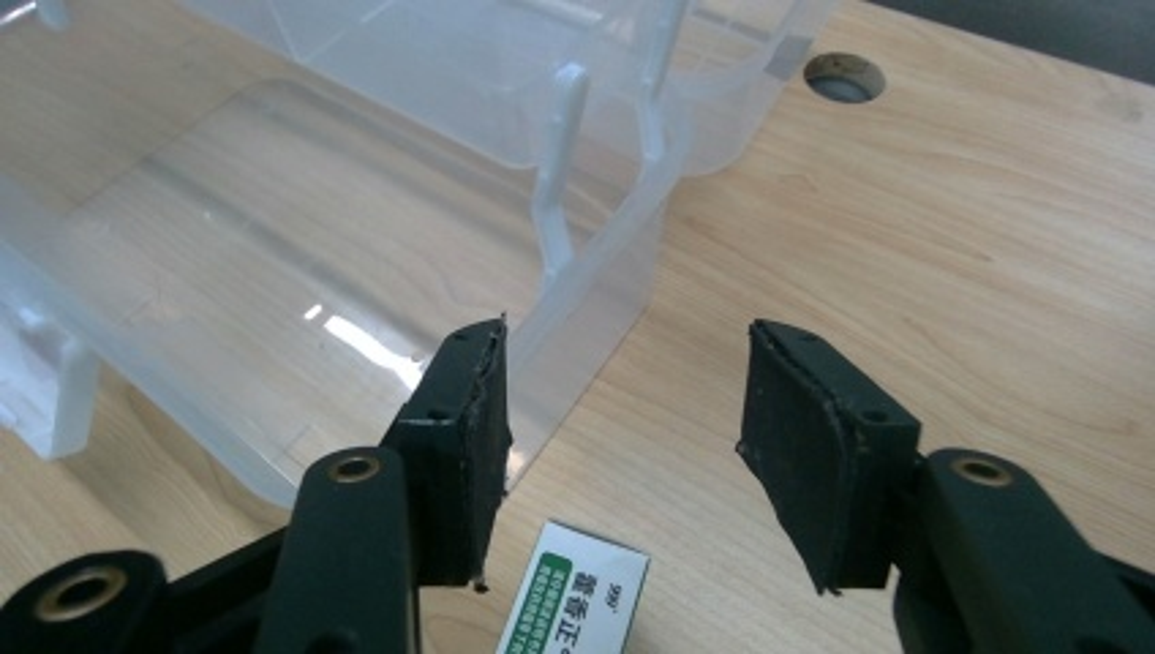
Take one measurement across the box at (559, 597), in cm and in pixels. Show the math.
True span ≈ 2.7 cm
Edges: (521, 585), (629, 621)
Apparent span = √((629 − 521)² + (621 − 585)²) = 114 px
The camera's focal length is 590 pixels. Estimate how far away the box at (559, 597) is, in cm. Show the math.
Depth = focal length × true span / apparent span = 590 × 2.7 / 114 = 14.0 cm
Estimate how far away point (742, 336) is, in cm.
27.8
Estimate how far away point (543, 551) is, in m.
0.144
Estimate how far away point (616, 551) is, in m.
0.143
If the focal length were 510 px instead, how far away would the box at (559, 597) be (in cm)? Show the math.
Depth = focal length × true span / apparent span = 510 × 2.7 / 114 = 12.1 cm
